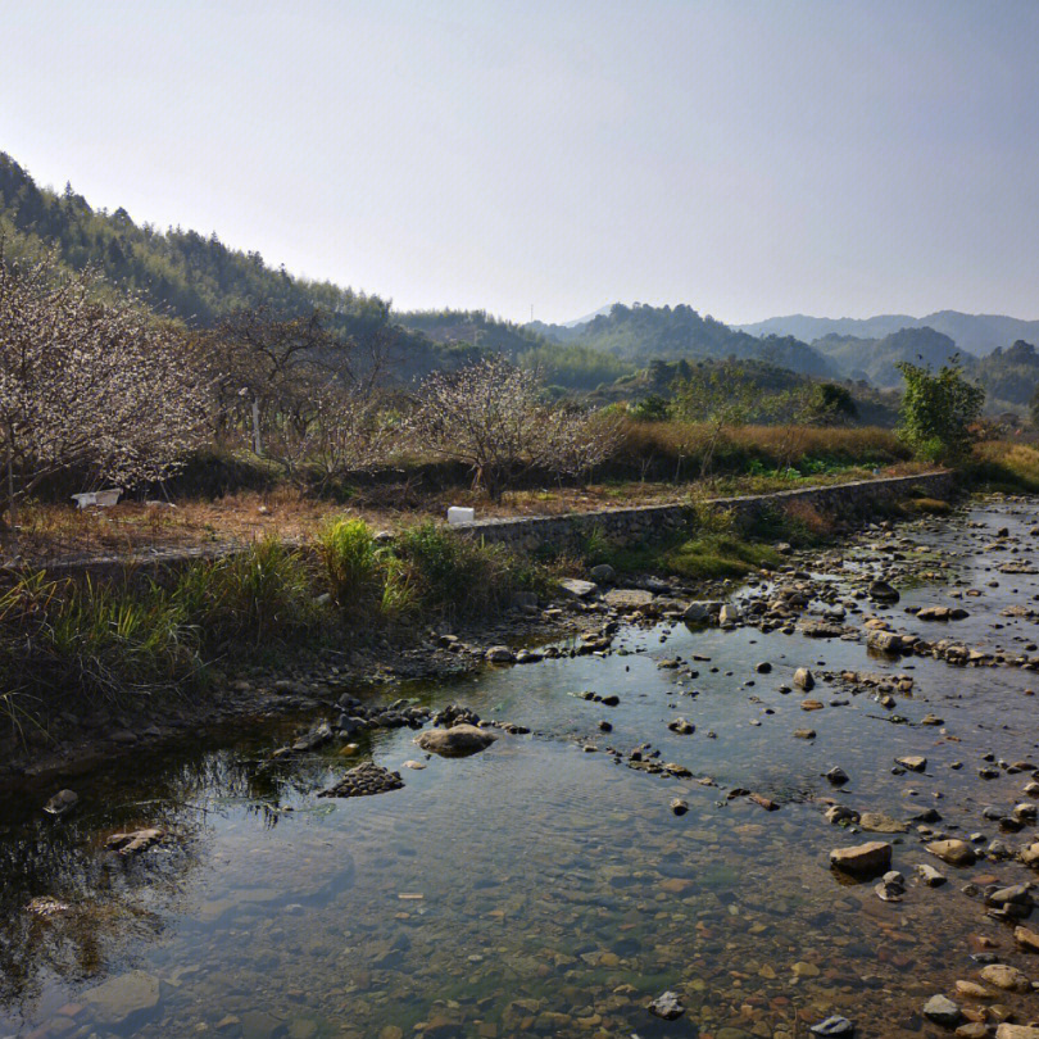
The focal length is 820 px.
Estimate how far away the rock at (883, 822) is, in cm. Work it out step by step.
Edge pixels: (859, 820), (907, 826)
Actual span ≈ 34.7 cm
Span in pixels = √((907 - 859)² + (826 - 820)²) = 48 px
Depth = focal length · actual span / span in pixels = 820 · 34.7 / 48 = 592.8 cm
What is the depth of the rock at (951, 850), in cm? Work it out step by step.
Edge pixels: (927, 850), (974, 850)
Actual span ≈ 31.4 cm
Span in pixels = 974 - 927 = 47 px
Depth = focal length · actual span / span in pixels = 820 · 31.4 / 47 = 547.8 cm
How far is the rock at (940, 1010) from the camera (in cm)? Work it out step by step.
Edge pixels: (927, 1001), (960, 1024)
Actual span ≈ 19.2 cm
Span in pixels = √((960 - 927)² + (1024 - 1001)²) = 40 px
Depth = focal length · actual span / span in pixels = 820 · 19.2 / 40 = 393.6 cm
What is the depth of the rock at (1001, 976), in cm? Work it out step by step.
Edge pixels: (979, 970), (1029, 987)
Actual span ≈ 26.6 cm
Span in pixels = √((1029 - 979)² + (987 - 970)²) = 53 px
Depth = focal length · actual span / span in pixels = 820 · 26.6 / 53 = 411.5 cm
